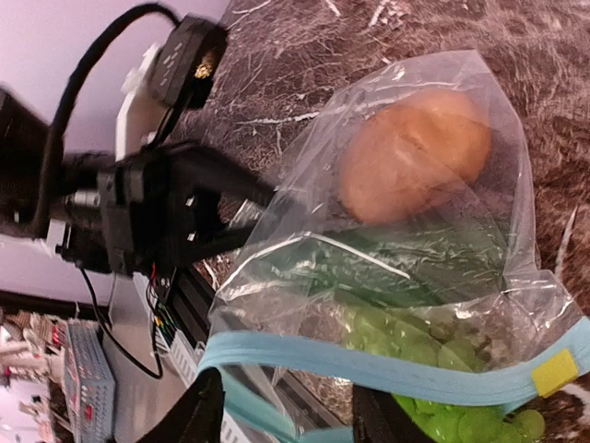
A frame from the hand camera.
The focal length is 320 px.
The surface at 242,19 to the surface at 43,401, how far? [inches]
about 149.6 inches
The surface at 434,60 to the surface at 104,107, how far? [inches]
about 22.3 inches
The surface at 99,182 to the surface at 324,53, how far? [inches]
about 9.5 inches
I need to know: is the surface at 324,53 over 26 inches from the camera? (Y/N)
N
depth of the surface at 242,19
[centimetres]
about 45.0 centimetres
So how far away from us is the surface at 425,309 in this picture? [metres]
about 0.149 metres
